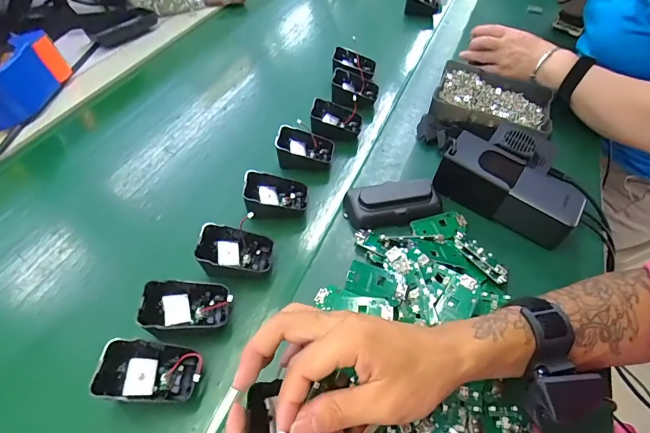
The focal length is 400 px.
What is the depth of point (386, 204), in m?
0.434
